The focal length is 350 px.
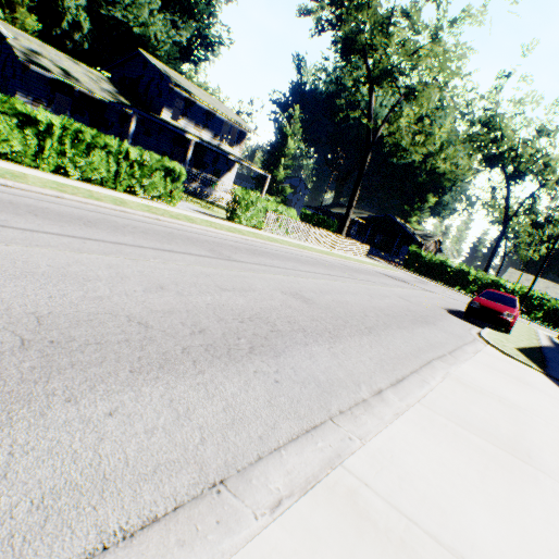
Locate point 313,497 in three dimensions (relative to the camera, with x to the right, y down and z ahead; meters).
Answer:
(0.22, 1.38, 2.11)

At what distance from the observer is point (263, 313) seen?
5502mm

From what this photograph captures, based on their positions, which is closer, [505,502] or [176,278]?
[505,502]

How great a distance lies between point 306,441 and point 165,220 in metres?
9.86

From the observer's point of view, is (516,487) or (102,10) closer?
(516,487)

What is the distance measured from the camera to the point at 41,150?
442 inches

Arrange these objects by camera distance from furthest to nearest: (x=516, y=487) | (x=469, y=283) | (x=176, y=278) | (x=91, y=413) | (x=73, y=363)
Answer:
(x=469, y=283) > (x=176, y=278) > (x=516, y=487) > (x=73, y=363) > (x=91, y=413)

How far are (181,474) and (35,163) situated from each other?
40.2 ft

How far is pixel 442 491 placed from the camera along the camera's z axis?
8.55 feet

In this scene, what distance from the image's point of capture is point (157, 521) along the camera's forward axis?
1.66 meters

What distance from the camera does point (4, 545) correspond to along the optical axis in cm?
137

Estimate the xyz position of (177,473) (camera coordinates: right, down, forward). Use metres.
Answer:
(-0.59, 1.13, 1.98)

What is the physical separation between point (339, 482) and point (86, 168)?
13.2 meters

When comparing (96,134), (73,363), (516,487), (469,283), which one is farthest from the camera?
(469,283)

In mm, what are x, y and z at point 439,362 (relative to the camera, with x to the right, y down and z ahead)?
(3031, 1584, 6376)

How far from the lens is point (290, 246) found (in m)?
17.4

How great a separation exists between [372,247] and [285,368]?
5964 cm

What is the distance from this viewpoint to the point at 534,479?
3.23 metres

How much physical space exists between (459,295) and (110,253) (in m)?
34.0

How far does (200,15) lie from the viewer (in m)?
47.2

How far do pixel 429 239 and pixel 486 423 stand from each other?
57.3m

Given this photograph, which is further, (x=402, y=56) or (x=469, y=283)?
(x=469, y=283)

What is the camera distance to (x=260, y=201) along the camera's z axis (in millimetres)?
18881
